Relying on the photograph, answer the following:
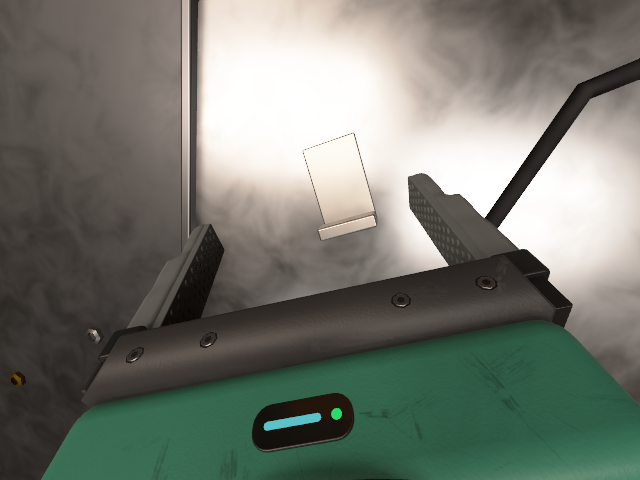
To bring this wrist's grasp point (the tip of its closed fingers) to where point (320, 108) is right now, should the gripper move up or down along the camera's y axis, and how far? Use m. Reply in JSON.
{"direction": "up", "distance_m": 0.112}

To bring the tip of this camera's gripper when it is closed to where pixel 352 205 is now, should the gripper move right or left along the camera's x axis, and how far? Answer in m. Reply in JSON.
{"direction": "right", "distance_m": 0.038}

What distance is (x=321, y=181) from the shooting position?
29.0cm

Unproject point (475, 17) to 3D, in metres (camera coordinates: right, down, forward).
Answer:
(0.129, -0.184, 0.239)

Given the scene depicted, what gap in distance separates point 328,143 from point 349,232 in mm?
92

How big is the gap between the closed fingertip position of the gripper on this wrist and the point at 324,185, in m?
0.133

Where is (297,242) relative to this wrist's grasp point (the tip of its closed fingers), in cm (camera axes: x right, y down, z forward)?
(-1.9, 1.7, 14.8)

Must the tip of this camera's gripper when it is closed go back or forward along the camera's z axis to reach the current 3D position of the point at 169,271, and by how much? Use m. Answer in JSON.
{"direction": "back", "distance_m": 0.035}

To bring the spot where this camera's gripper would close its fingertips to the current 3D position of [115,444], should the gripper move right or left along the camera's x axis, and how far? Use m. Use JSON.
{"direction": "left", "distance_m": 0.036}

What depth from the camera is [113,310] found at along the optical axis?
0.409 meters

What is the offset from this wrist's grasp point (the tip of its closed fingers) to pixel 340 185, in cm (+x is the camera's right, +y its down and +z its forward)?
(2.6, -4.0, 12.3)

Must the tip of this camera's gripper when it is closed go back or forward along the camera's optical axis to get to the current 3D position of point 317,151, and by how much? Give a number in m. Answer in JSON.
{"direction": "forward", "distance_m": 0.120}

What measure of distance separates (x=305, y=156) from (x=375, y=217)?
0.315 ft

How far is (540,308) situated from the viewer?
61 millimetres

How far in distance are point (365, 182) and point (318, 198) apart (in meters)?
0.050

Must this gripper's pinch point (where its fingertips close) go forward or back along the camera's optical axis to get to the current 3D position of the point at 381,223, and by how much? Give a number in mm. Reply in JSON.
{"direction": "forward", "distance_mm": 126}

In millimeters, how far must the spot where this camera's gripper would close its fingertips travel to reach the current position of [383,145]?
149

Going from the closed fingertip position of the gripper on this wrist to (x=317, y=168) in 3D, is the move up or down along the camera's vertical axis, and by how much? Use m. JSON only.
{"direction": "up", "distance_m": 0.057}

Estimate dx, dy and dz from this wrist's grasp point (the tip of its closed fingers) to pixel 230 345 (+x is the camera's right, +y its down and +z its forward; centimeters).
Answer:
(-1.7, 4.0, -9.2)

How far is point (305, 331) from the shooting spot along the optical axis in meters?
0.070
